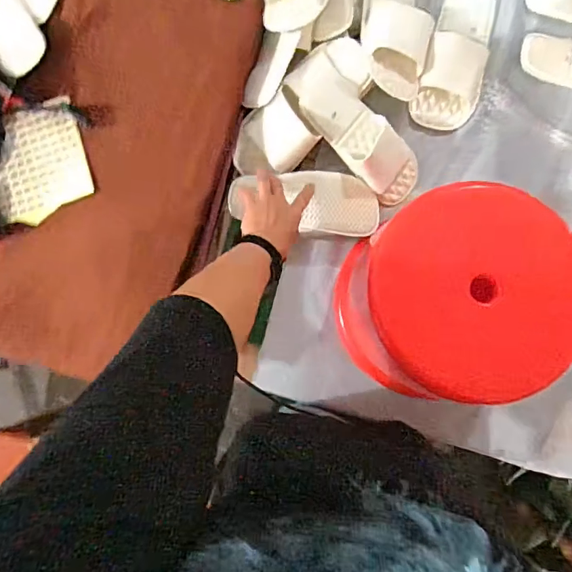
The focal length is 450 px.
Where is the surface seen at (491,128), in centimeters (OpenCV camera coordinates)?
(35.6, -27.3, 75.1)

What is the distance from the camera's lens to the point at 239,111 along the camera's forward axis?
0.723 metres

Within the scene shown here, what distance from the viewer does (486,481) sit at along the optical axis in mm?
696

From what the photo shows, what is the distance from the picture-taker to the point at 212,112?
0.705m

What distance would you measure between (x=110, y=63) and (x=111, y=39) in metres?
0.038

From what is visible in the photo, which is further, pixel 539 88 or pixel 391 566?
pixel 539 88

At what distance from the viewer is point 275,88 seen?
2.273 feet

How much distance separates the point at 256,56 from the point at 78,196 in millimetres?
355

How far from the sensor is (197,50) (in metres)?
0.710

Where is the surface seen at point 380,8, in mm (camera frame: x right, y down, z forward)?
(152, -445, 703)

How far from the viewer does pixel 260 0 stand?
0.695 m

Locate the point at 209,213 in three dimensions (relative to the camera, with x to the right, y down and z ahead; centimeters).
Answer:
(-11.4, -11.0, 68.3)

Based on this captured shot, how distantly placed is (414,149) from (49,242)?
60.1 cm

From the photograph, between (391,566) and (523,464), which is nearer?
(391,566)

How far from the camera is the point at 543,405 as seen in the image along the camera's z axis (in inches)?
27.47

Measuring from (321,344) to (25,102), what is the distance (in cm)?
58.3

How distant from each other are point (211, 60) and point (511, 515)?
2.804 ft

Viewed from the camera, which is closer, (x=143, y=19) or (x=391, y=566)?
(x=391, y=566)

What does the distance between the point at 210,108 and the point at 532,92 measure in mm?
545

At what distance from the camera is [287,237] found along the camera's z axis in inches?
24.81

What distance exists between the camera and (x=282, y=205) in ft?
2.109
